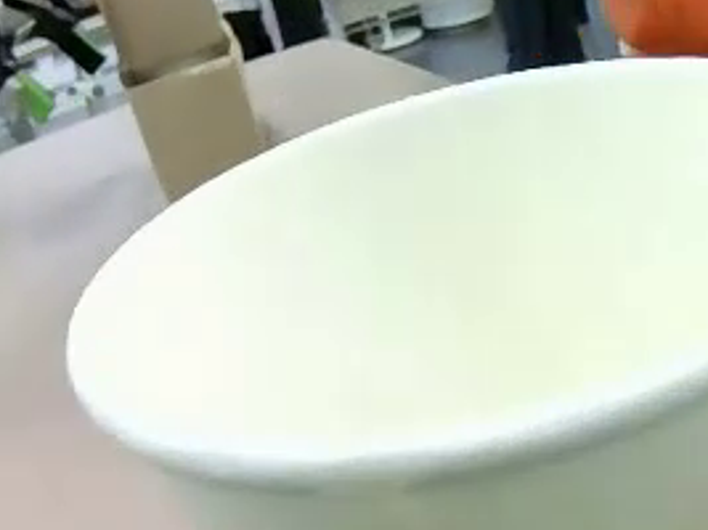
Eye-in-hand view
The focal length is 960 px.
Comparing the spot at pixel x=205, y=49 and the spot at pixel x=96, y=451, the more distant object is the spot at pixel x=205, y=49.
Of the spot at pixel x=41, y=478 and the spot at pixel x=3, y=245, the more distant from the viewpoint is the spot at pixel x=3, y=245.
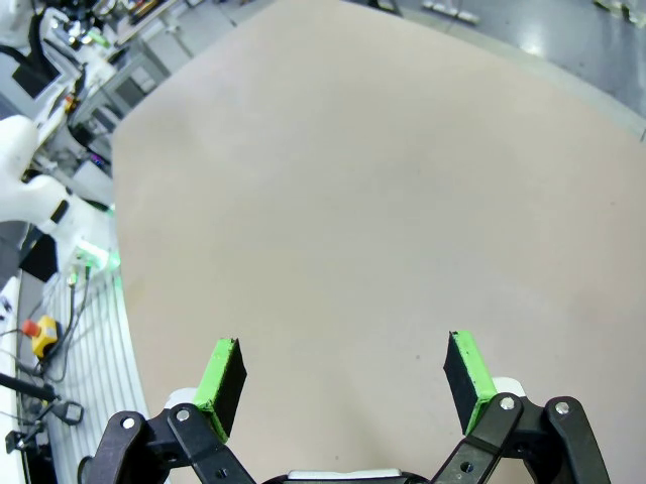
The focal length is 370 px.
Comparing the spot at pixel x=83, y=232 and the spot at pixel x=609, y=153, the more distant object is the spot at pixel x=83, y=232.
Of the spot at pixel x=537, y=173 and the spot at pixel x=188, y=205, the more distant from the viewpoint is the spot at pixel x=188, y=205.
